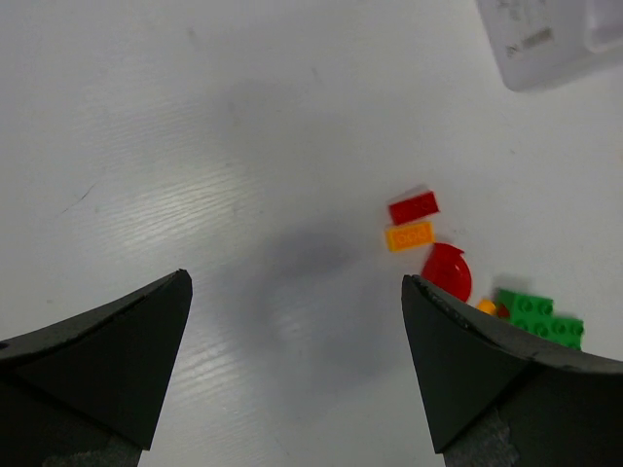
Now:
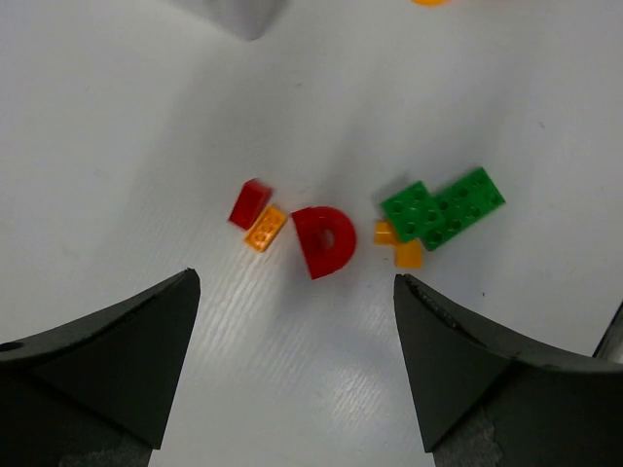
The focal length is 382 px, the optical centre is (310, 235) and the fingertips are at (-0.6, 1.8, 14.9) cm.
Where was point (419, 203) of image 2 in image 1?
[543, 315]
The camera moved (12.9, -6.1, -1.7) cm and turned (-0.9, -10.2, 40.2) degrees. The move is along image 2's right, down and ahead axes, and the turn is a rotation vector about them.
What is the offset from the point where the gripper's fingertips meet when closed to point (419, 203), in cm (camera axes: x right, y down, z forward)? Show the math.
Same point in image 1: (543, 315)
Lens distortion: small
Corrected for the turn = (543, 315) rotated by (0.9, 10.2, -40.2) degrees = (638, 102)
Parallax in x = 638 - 419 = 219 px
Pixels from centre = 638 - 310 = 328 px
Depth = (focal length · move right - pixels from centre · move ahead) / parallax = (382 · 12.9 - 328 · (-1.7)) / 219 = (4927.8 - (-557.6)) / 219 = 5485.4 / 219 = 25.0 cm
Right of the camera = (x - centre x) · depth / focal length = (419 - 310) · 25.0 / 382 = 7.1 cm
Down from the camera = (y - centre y) · depth / focal length = (203 - 235) · 25.0 / 382 = -2.1 cm
From the fingertips = (right, down, depth) - fingertips = (7.1, -2.1, 25.0) - (-0.6, 1.8, 14.9) = (7.7, -3.9, 10.1) cm
Between the fingers? no
